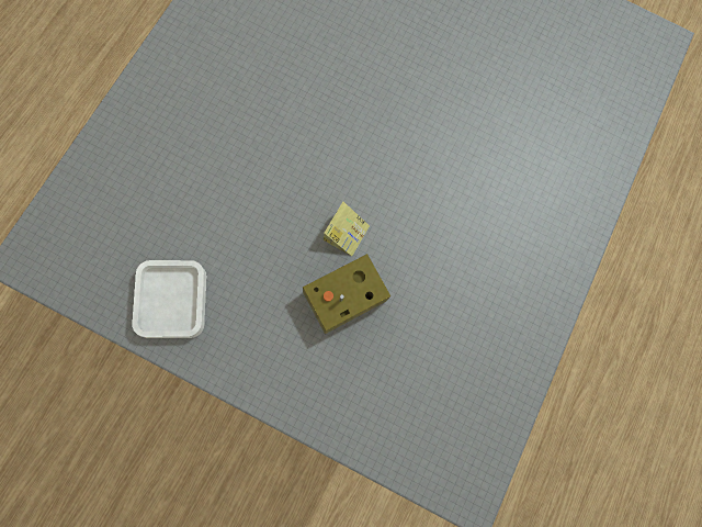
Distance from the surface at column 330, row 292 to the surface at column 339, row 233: 8.8 cm
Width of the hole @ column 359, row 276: 1.6 cm
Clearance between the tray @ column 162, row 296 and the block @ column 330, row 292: 12.8 cm
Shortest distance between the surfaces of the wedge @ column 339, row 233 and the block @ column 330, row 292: 1.3 cm
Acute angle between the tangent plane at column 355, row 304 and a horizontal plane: 0 degrees
